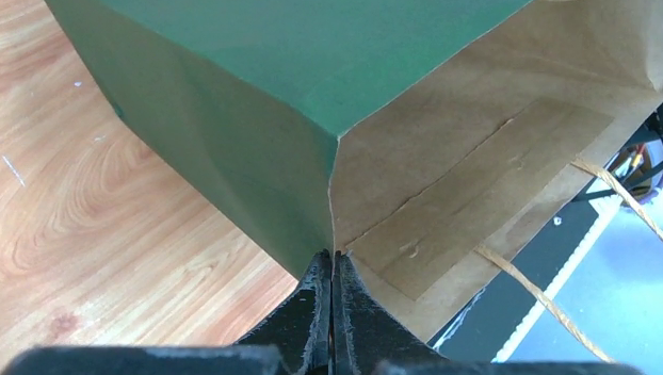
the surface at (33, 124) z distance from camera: 31 centimetres
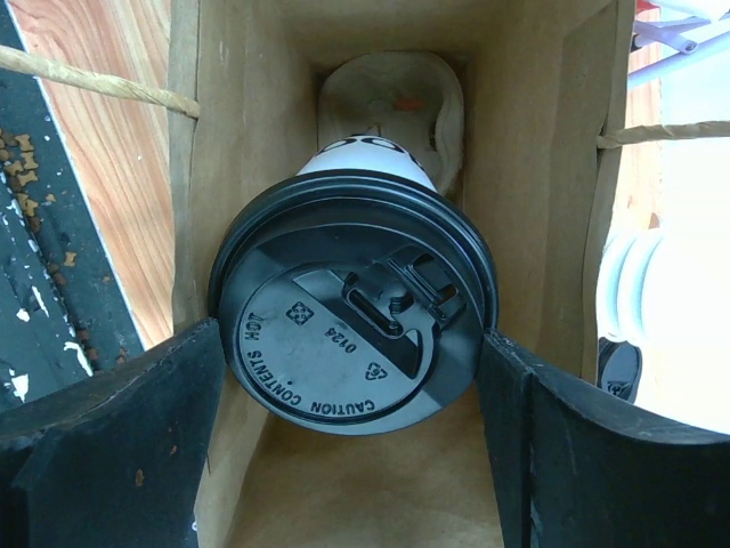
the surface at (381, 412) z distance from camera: 15 centimetres
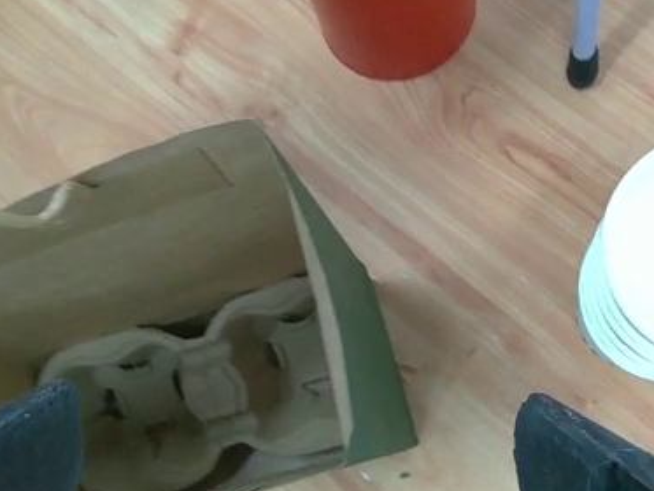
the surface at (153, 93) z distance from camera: 55 centimetres
